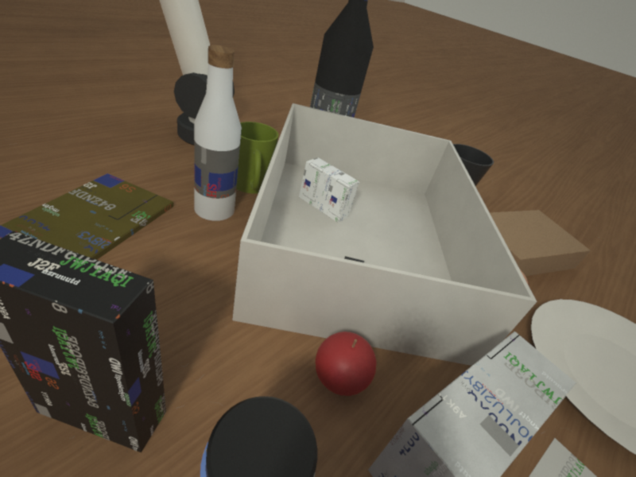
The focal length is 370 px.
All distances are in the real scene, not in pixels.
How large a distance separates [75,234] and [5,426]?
0.23 m

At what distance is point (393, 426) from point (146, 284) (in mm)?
278

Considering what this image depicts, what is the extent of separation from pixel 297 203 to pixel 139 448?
0.42m

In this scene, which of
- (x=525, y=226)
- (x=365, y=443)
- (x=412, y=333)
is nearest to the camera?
(x=365, y=443)

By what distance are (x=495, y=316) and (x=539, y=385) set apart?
8.5 cm

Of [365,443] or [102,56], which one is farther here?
[102,56]

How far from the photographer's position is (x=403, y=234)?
621 millimetres

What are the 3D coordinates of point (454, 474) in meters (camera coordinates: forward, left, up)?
(0.244, -0.090, -0.156)

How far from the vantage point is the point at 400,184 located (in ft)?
2.44

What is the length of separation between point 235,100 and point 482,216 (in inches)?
27.30

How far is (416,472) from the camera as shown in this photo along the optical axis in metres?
0.27

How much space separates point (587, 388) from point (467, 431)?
28.6 centimetres

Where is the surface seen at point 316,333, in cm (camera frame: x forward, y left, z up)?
(42.4, 0.2, -11.0)

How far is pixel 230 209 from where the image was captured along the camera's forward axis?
55.7 centimetres

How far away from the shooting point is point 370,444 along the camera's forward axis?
346 mm

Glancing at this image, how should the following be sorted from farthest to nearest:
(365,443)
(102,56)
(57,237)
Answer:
(102,56) > (57,237) > (365,443)

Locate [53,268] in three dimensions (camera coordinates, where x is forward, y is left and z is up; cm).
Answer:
(21.5, 15.5, -1.7)

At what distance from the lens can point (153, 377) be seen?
0.27 metres

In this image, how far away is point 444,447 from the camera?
10.06 inches

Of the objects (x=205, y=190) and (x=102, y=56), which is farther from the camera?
(x=102, y=56)

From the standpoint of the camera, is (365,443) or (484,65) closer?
(365,443)

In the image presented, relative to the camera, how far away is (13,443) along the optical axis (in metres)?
0.29

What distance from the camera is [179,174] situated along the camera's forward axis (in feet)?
2.05
